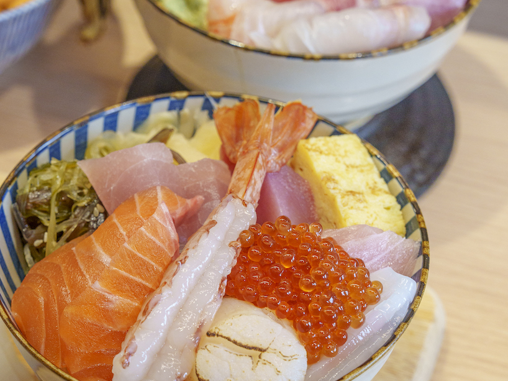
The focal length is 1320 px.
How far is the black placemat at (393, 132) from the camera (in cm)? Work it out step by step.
Opposite edges: (150, 58), (449, 157)
Real span ≈ 12.4 cm
Span in pixels = sqrt((449 - 150)^2 + (157 - 58)^2) = 315 px
Depth = focal length * real span / span in pixels = 1320 * 12.4 / 315 = 52.0 cm
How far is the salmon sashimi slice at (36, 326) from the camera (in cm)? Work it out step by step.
Opposite edges: (40, 275), (46, 358)
Real span ≈ 2.4 cm
Span in pixels = sqrt((46 - 40)^2 + (358 - 275)^2) = 83 px
Depth = focal length * real span / span in pixels = 1320 * 2.4 / 83 = 38.2 cm
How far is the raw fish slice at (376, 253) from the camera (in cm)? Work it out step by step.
Opposite edges: (321, 236), (416, 260)
Real span ≈ 2.9 cm
Span in pixels = sqrt((416 - 321)^2 + (260 - 236)^2) = 98 px
Depth = focal length * real span / span in pixels = 1320 * 2.9 / 98 = 39.1 cm
